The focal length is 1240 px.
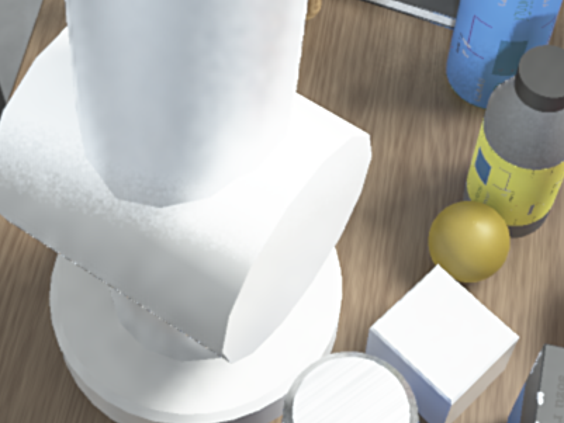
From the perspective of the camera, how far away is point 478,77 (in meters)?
0.681

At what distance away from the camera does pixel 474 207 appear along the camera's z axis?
632mm

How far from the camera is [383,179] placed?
0.686 m

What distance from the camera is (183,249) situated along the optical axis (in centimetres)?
47.1

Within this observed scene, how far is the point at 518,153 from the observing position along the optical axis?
1.950 ft

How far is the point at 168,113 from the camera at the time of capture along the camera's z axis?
16.65 inches

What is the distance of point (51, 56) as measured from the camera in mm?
491

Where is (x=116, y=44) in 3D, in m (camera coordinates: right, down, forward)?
(-0.054, -0.054, 0.403)

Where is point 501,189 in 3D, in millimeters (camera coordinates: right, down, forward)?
(112, -11, 627)

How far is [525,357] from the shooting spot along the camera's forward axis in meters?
0.636

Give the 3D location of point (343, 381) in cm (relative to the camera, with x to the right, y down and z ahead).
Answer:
(2.4, 6.7, 48.8)

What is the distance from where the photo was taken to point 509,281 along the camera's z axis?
656mm
